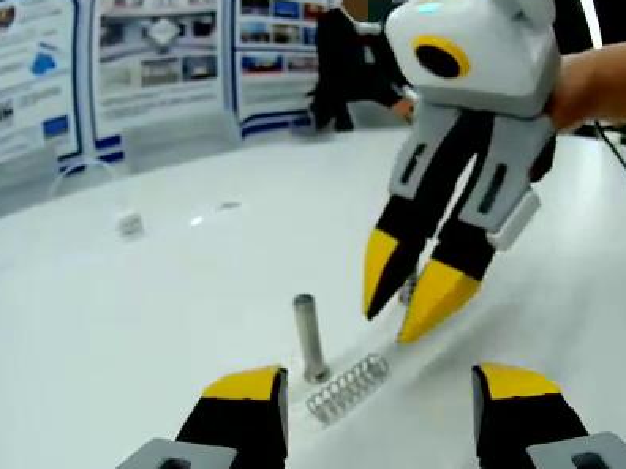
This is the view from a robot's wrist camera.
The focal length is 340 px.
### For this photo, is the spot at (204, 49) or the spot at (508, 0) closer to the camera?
the spot at (508, 0)

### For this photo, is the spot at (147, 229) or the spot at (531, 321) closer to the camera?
the spot at (531, 321)

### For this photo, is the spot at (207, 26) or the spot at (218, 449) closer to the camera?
the spot at (218, 449)

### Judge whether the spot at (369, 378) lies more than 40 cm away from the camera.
no

